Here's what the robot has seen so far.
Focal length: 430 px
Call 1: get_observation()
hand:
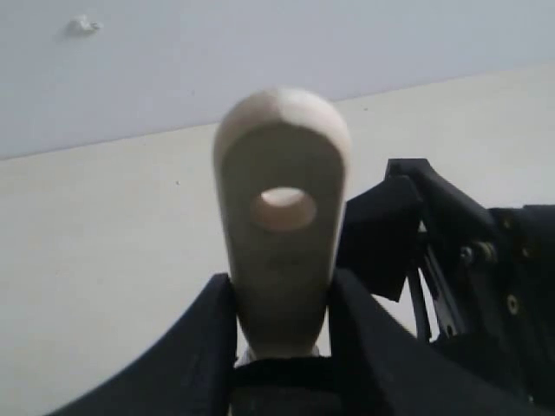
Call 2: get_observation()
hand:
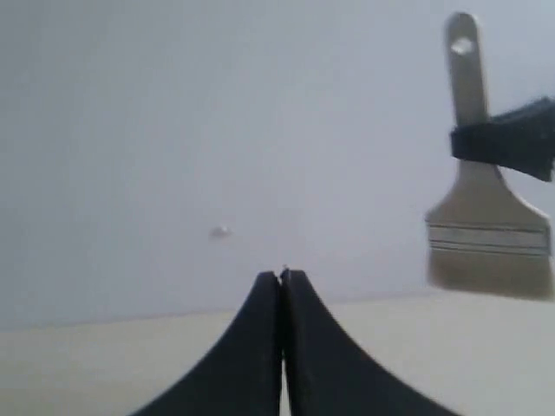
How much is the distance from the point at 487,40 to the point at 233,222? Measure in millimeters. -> 439
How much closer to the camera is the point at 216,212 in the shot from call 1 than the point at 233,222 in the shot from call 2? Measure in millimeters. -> 197
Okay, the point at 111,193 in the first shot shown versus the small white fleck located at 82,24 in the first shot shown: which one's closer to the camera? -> small white fleck located at 82,24 in the first shot shown
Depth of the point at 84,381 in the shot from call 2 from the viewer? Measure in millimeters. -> 487
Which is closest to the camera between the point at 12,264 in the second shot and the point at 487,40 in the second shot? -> point at 12,264 in the second shot
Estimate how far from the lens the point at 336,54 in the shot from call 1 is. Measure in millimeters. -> 454
